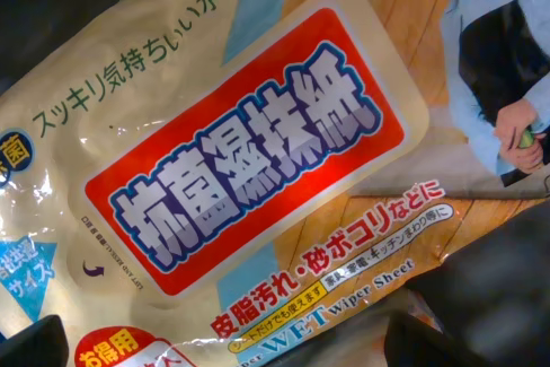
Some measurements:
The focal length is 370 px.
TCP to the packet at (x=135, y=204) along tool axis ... 2.4 centimeters
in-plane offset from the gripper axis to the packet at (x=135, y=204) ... 2.6 centimeters left / 2.5 centimeters up
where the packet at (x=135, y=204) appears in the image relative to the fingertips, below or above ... above
